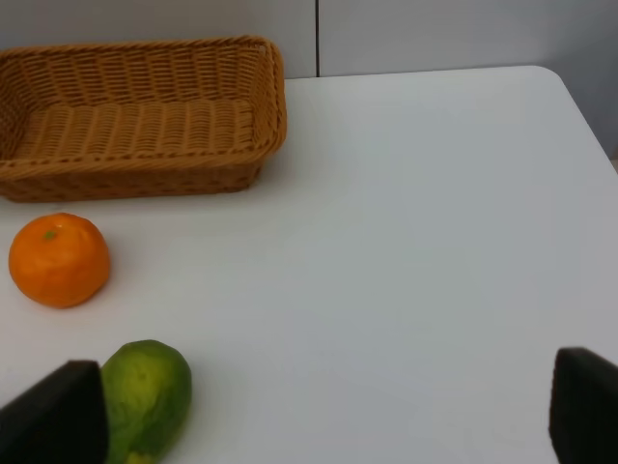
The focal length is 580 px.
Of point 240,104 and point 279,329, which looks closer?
point 279,329

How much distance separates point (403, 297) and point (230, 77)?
32.5cm

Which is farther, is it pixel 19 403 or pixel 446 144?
pixel 446 144

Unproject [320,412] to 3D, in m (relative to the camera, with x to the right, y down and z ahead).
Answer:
(0.009, 0.120, 0.397)

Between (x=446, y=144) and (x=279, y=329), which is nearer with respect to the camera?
(x=279, y=329)

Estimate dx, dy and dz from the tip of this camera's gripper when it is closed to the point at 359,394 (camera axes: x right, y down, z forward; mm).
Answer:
(32, 79, 286)

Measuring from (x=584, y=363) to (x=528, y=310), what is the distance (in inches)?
14.41

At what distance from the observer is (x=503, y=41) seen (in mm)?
681

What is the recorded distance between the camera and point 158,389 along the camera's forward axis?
13.98 inches

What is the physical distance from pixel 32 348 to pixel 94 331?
0.04 meters

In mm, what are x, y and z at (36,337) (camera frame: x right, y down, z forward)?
(-206, 77, 447)

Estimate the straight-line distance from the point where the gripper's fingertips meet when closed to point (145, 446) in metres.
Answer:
0.27

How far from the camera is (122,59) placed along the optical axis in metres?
0.62

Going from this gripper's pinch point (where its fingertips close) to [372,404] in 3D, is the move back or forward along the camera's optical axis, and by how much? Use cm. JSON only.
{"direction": "forward", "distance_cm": 28.0}

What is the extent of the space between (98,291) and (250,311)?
0.418 ft

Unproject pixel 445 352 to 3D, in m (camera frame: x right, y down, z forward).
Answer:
(0.101, 0.085, 0.427)

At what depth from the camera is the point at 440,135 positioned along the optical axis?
0.61 m

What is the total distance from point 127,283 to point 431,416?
0.856 ft

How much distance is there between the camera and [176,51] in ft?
2.03

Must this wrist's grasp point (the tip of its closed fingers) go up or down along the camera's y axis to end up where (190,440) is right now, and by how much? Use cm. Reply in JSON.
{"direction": "down", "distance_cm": 10.4}

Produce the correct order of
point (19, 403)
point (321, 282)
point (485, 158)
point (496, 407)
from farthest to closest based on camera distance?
point (485, 158)
point (321, 282)
point (496, 407)
point (19, 403)

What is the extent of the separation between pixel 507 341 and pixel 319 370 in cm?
14.1

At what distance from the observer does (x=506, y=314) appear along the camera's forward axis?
449 millimetres

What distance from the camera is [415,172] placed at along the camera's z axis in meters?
0.57

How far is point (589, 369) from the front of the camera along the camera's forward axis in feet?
0.34

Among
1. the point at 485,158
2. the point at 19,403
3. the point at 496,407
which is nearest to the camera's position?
the point at 19,403

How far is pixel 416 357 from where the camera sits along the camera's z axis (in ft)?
1.40
